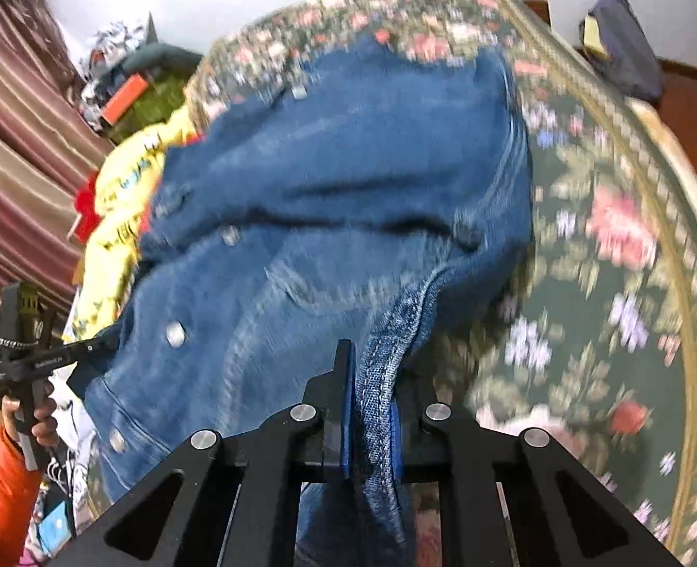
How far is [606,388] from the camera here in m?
0.106

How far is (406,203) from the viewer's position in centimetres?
18.0

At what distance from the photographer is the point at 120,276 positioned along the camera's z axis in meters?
0.454

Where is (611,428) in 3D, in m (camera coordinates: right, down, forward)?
(0.116, 0.067, 0.094)

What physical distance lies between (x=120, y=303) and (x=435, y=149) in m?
0.560

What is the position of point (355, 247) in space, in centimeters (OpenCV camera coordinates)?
(0.4, -2.1, 18.6)

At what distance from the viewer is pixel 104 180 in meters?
0.541

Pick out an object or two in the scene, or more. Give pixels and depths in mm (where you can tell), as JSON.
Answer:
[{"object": "dark bag", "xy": [621, 50]}, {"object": "floral cover", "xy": [605, 293], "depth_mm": 128}]

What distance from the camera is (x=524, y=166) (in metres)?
0.169

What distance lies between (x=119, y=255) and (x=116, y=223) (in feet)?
0.241

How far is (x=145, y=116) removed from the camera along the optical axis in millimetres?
1202

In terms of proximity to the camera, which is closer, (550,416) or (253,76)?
(550,416)

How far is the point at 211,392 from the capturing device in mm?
175

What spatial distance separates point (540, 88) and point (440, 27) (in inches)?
9.42

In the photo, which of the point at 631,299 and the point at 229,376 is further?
the point at 229,376

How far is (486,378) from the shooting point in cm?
13.8

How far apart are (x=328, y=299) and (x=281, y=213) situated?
0.086 metres

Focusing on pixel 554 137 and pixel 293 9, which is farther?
pixel 293 9
